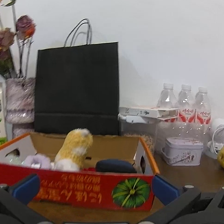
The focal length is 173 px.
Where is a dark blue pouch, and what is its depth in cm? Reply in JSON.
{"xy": [116, 165], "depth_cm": 28.6}
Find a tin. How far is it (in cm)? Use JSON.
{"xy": [183, 153], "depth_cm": 41.6}
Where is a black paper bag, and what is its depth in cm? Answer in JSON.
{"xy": [77, 88], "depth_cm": 45.7}
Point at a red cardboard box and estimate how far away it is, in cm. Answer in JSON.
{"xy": [70, 190], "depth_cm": 25.8}
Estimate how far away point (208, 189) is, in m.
0.298
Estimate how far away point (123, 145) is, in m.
0.457
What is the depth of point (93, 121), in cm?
46.5
